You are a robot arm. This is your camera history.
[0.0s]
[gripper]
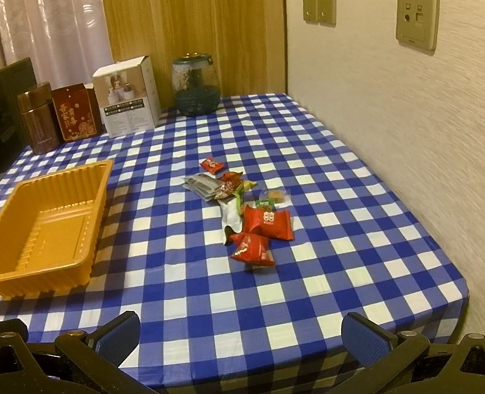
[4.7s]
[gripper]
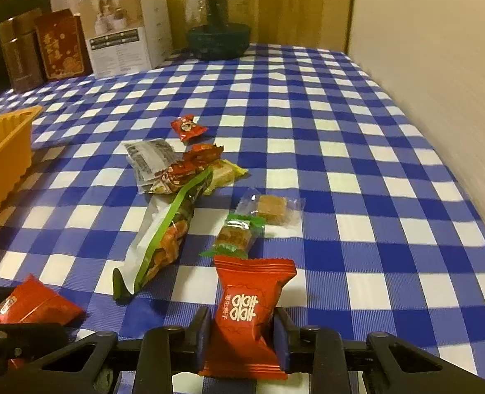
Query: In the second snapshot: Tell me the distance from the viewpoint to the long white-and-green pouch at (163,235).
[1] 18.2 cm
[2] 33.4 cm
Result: [1] 18.2 cm
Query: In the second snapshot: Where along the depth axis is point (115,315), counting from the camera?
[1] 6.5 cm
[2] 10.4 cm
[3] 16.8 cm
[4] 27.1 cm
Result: [3] 16.8 cm
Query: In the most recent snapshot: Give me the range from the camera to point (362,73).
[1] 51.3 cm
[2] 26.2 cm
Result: [1] 51.3 cm
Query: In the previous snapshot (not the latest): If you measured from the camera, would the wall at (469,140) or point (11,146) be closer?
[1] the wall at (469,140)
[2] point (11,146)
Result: [1] the wall at (469,140)
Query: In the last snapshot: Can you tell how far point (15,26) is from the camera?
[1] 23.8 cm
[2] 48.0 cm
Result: [2] 48.0 cm
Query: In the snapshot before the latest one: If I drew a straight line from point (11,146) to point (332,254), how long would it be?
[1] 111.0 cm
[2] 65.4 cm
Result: [1] 111.0 cm
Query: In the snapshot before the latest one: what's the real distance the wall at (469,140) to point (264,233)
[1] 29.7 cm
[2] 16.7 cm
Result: [1] 29.7 cm
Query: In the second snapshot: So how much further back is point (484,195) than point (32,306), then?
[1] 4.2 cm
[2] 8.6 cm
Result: [2] 8.6 cm
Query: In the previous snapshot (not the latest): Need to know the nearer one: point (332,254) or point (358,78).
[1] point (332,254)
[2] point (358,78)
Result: [1] point (332,254)
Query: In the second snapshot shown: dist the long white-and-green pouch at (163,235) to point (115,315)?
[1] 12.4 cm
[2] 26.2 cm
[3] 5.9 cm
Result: [3] 5.9 cm
